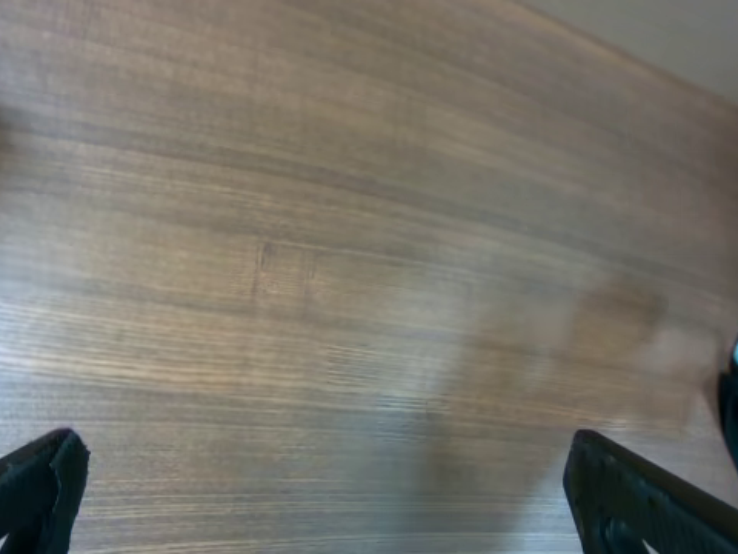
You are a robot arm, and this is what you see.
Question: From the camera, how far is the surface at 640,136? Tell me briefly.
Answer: 533 millimetres, roughly.

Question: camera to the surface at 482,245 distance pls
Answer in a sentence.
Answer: It's 411 millimetres away.

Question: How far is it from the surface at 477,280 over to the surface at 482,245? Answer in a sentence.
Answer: It's about 30 millimetres.

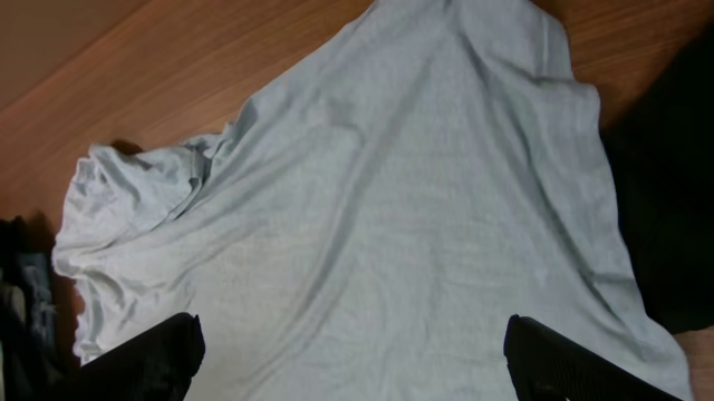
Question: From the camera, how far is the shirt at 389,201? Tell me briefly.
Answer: 317 millimetres, roughly.

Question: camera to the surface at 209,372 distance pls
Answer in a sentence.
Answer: It's 417 millimetres away.

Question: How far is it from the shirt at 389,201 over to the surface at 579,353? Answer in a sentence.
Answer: It's about 249 millimetres.

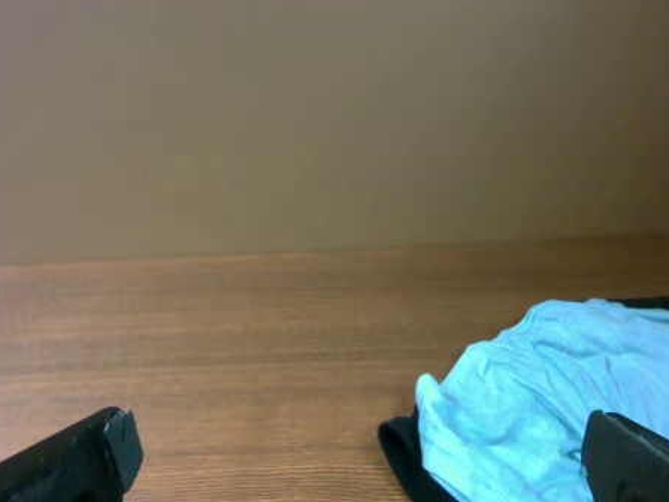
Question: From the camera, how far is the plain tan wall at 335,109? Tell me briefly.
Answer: 558 millimetres, roughly.

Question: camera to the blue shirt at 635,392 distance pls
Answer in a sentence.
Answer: It's 358 millimetres away.

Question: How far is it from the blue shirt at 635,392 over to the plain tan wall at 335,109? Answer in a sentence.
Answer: It's about 408 millimetres.

